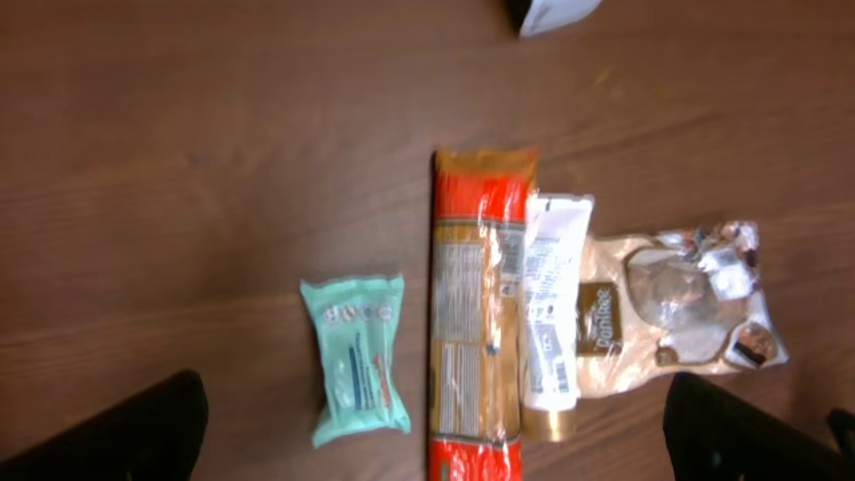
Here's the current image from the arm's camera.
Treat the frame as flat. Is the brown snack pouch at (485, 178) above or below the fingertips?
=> above
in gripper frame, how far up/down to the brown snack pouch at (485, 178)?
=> down: 4.4 centimeters
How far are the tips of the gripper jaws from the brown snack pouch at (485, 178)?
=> 29.7 centimeters
